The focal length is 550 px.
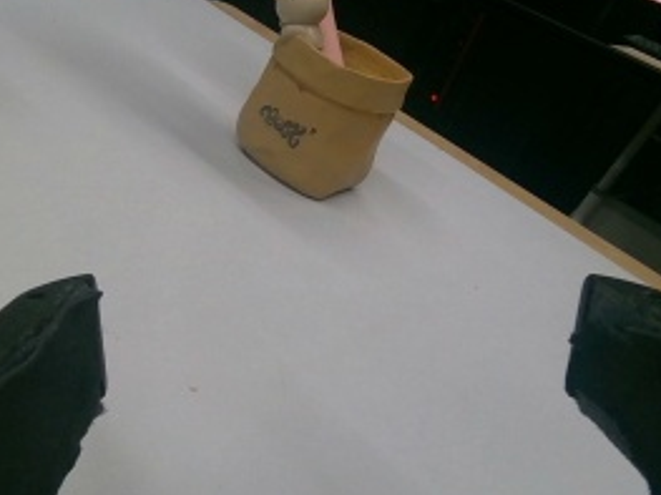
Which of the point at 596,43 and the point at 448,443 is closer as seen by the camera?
the point at 448,443

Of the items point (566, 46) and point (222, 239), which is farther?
point (566, 46)

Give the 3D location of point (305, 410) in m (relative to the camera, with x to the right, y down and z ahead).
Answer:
(-0.009, 0.058, 0.191)

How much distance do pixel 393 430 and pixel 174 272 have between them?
4.21 inches

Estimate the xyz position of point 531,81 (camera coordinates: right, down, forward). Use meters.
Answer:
(0.581, -0.483, 1.650)

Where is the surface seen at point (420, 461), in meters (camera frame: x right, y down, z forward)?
(0.032, 0.076, 0.193)

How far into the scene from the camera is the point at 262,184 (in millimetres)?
313

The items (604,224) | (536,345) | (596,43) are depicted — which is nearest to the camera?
(536,345)

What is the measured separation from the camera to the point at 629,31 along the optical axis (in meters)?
1.40

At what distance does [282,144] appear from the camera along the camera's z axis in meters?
0.31

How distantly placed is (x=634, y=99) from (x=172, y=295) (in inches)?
61.65

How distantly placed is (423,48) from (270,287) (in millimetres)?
1589

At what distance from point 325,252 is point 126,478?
156 mm

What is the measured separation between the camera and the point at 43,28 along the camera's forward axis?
1.226 ft

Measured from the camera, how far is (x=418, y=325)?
25.9cm

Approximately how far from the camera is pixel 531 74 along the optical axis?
1.65 m

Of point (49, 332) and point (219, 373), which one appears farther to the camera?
point (219, 373)

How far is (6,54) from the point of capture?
32.3cm

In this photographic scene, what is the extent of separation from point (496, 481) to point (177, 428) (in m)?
0.12

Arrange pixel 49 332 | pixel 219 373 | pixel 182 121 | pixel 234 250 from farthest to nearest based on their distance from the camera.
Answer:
1. pixel 182 121
2. pixel 234 250
3. pixel 219 373
4. pixel 49 332

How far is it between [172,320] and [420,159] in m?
0.29

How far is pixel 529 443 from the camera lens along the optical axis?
0.730 ft

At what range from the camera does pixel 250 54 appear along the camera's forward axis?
500 mm
